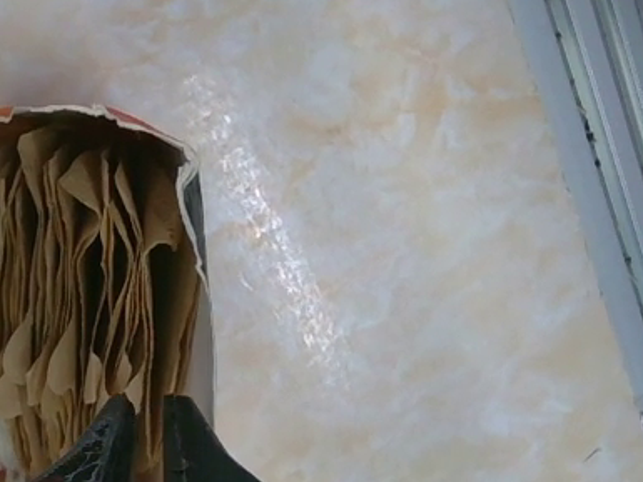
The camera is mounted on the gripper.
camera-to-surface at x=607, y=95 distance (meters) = 0.346
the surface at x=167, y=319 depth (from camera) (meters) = 0.161
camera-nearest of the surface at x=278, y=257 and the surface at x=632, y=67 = surface at x=278, y=257
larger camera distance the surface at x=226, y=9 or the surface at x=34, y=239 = surface at x=226, y=9
